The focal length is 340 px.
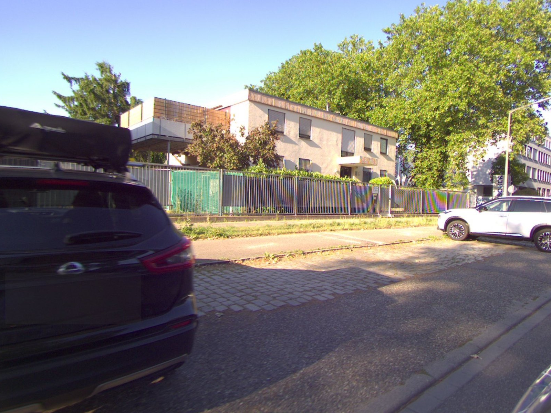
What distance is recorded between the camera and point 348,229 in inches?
515

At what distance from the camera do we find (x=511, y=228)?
11.4 meters

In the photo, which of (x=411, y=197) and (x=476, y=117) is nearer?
(x=411, y=197)

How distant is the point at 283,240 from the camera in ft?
30.9

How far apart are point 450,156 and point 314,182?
64.3 feet

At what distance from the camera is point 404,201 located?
75.9 ft

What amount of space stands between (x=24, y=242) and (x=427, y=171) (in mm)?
33541

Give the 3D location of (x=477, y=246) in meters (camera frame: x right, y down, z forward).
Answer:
(6.28, 1.20, 10.59)

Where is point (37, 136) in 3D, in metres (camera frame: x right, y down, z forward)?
(-1.63, -0.46, 2.35)

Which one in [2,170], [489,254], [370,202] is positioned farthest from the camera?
[370,202]

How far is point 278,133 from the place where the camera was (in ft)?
60.5

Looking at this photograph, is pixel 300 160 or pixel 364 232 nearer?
pixel 364 232

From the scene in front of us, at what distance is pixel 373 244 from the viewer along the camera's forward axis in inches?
386

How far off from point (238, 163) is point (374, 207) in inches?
449

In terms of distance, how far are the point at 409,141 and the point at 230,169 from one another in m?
21.4

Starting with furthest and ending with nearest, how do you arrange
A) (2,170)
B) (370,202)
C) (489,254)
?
1. (370,202)
2. (489,254)
3. (2,170)

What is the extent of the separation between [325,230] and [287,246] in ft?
12.9

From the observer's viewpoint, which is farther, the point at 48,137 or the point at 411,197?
the point at 411,197

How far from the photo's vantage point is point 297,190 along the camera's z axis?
16646mm

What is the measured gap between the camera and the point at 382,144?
2992 cm

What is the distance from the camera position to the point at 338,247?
8906 millimetres

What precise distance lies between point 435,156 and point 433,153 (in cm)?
42

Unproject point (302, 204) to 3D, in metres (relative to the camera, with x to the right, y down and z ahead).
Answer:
(1.38, -0.09, 17.05)
